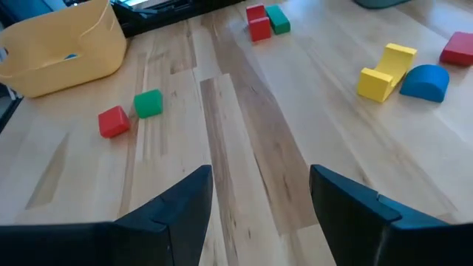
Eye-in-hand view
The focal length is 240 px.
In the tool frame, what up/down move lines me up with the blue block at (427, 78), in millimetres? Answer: 24 millimetres up
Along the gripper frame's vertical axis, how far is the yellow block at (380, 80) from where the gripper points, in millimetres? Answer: 22 millimetres up
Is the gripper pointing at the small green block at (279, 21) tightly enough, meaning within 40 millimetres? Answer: No
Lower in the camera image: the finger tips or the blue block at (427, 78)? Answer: The finger tips
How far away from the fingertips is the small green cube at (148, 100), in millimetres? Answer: Approximately 248 millimetres
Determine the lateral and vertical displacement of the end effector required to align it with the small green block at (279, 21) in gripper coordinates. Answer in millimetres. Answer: 48 millimetres right, 87 millimetres up
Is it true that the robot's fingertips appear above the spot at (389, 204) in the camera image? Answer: Yes
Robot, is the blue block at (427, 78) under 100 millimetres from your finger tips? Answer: No
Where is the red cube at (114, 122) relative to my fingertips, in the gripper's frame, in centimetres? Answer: 16.6 centimetres left, 3.4 centimetres down, 18.2 centimetres forward
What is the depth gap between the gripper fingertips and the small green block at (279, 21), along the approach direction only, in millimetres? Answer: Approximately 311 millimetres
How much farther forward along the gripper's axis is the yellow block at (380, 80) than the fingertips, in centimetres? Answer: Approximately 14.3 centimetres
